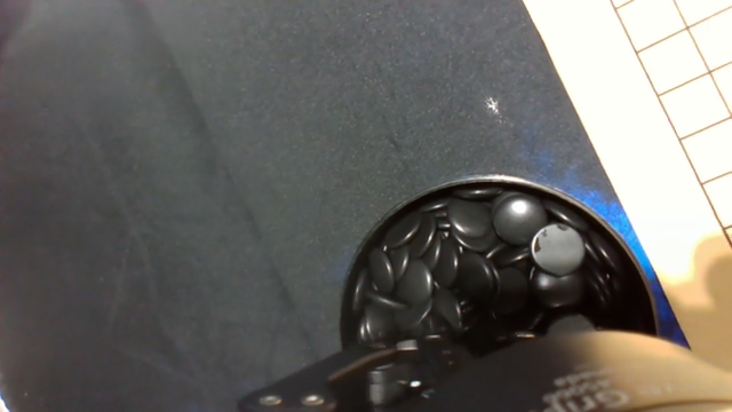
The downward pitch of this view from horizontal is 76 degrees.
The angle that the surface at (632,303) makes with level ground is 35 degrees.
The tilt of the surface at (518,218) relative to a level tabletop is 10 degrees.
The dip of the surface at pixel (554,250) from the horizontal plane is 5 degrees.
